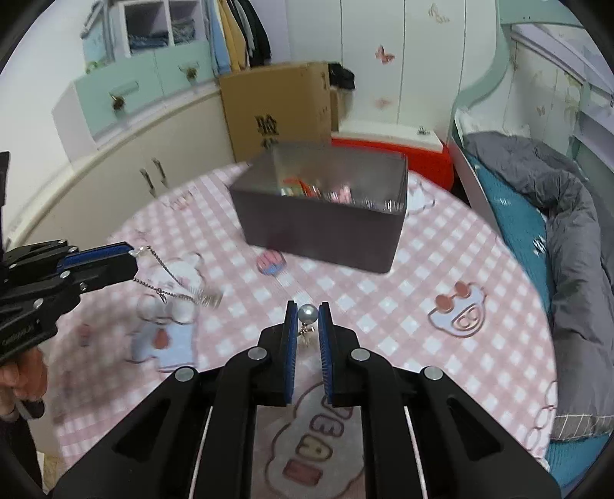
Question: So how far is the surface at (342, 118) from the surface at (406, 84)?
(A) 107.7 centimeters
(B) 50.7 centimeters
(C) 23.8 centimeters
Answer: B

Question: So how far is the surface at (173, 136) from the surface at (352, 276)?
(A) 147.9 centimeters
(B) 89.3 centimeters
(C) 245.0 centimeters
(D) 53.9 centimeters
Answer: B

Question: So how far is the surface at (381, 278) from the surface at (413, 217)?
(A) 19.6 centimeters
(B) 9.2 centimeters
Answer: B

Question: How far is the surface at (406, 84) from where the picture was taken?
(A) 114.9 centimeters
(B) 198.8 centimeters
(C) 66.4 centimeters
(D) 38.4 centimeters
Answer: A

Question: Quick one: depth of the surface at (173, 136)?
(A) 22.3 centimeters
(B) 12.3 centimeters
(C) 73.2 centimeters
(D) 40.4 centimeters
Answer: C

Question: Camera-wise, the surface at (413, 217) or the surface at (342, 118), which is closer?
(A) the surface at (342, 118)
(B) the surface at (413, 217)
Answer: B

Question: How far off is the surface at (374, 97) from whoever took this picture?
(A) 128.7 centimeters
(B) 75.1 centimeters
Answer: A

